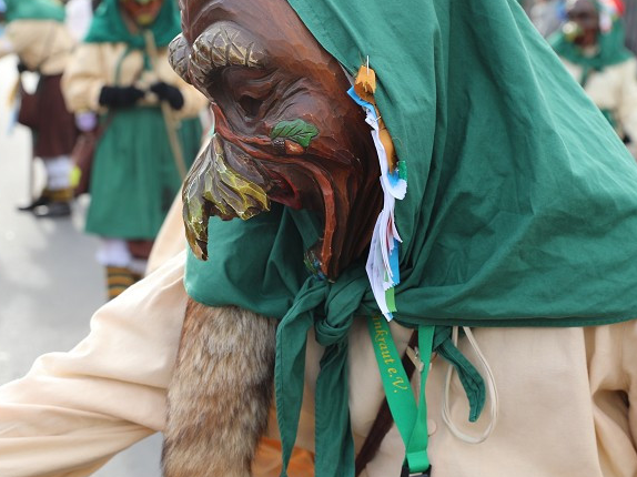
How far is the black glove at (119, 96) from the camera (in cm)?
542.6
